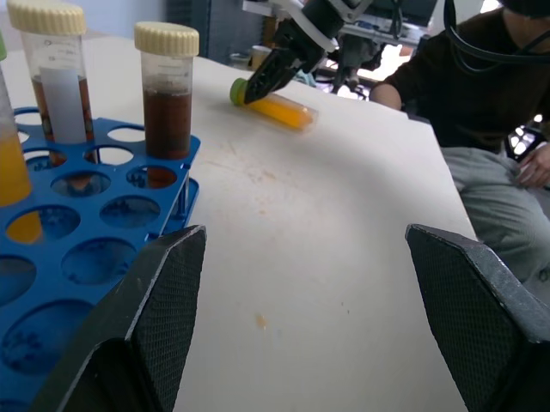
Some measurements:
estimated 3D distance, the spot at (x=441, y=246) to the seated person at pixel (x=490, y=112)	41 inches
the spot at (x=433, y=209) depth estimate	13 inches
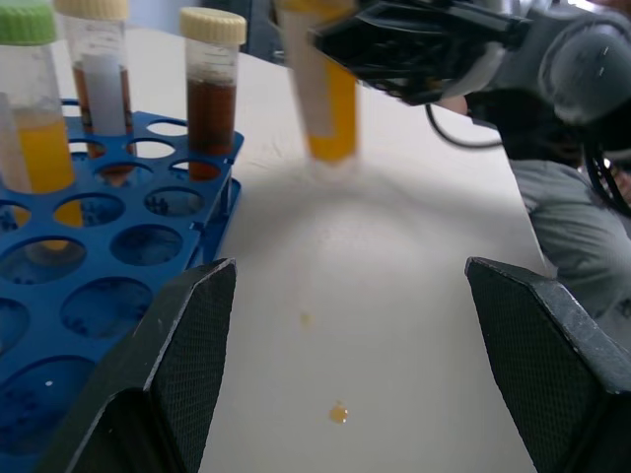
estimated 3D distance, the spot at (x=152, y=195) to the spot at (x=531, y=320)	7 inches
the spot at (x=531, y=320) depth estimate	3 inches
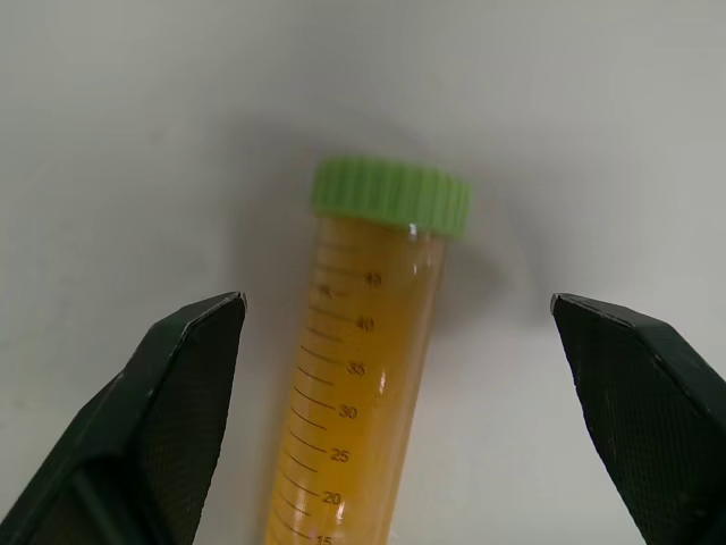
estimated 3D distance, the yellow test tube at pixel (x=363, y=376) to the spot at (x=498, y=259)	2 inches
the yellow test tube at pixel (x=363, y=376) depth estimate	4 inches
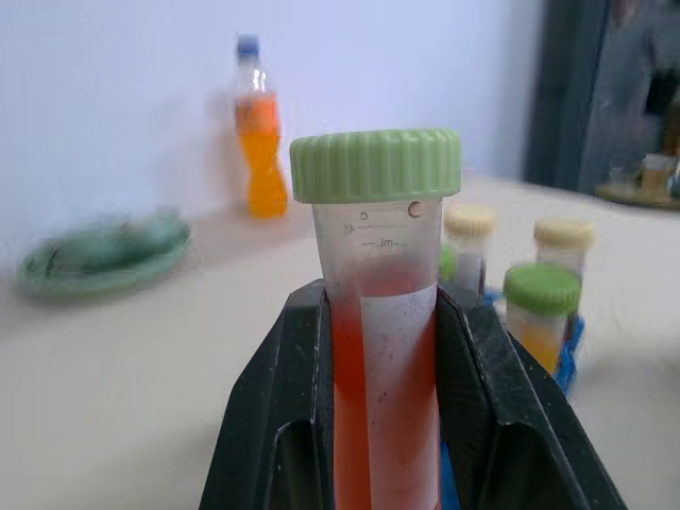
estimated 3D distance, the green screw cap at pixel (x=376, y=167) to the spot at (x=545, y=223)	9 inches
the green screw cap at pixel (x=376, y=167) depth estimate	3 inches
